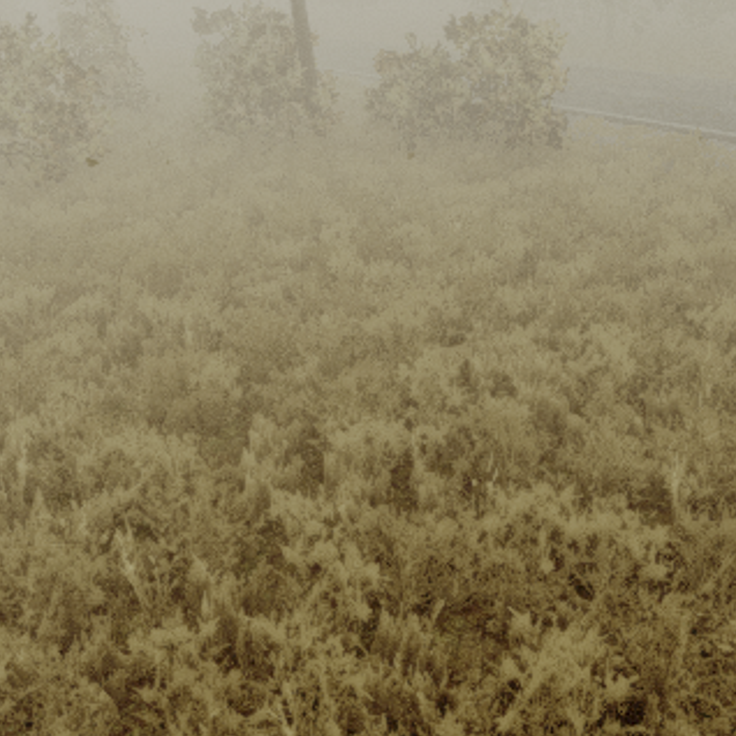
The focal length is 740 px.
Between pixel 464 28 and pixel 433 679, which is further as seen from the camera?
pixel 464 28

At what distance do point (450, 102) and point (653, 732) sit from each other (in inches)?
466

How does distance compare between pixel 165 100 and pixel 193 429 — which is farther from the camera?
pixel 165 100

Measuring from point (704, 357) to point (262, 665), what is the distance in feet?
13.9

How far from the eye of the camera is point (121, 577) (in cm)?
487

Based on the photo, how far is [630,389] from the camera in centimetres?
684

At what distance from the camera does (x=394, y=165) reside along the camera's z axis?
41.9ft

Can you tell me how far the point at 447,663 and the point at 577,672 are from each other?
3.31 feet

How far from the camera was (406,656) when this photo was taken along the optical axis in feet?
14.4

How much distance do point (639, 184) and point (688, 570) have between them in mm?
8073

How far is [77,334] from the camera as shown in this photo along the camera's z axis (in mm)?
7078

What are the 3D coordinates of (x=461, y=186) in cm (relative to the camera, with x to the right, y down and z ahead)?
(148, -290, 1136)

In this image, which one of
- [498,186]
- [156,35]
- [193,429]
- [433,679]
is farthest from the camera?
[156,35]

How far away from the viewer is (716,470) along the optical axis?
5.44 m

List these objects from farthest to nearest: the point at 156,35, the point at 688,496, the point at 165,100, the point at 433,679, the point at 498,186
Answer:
the point at 156,35 → the point at 165,100 → the point at 498,186 → the point at 688,496 → the point at 433,679

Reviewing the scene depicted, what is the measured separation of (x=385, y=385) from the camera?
6.22 meters

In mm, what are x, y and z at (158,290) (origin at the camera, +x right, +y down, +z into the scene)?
(-2190, -849, 7672)

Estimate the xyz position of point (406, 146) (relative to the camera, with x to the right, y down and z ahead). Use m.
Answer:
(0.73, -4.23, 13.53)

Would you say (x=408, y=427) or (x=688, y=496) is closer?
(x=688, y=496)

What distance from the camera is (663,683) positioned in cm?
420

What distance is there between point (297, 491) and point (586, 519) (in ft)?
6.21

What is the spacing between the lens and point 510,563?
467 cm
